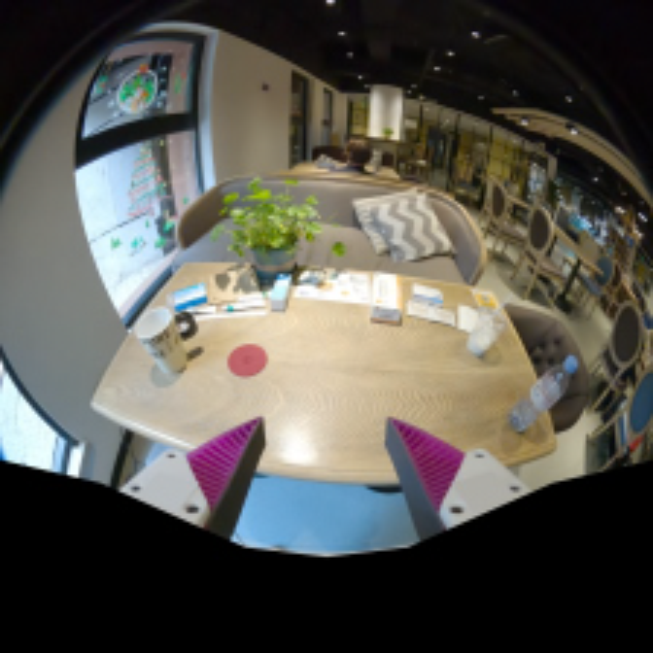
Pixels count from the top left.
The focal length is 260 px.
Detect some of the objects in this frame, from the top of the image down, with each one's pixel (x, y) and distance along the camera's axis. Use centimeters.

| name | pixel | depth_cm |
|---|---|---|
| gray sofa | [333, 196] | 149.7 |
| wooden chair | [499, 223] | 229.8 |
| potted green plant | [269, 225] | 62.4 |
| gray zigzag pillow | [409, 228] | 129.5 |
| white small box | [278, 295] | 64.2 |
| clear plastic cup | [491, 325] | 50.7 |
| black tape roll | [188, 327] | 51.7 |
| paper coffee cup | [155, 330] | 47.1 |
| red round coaster | [249, 360] | 54.0 |

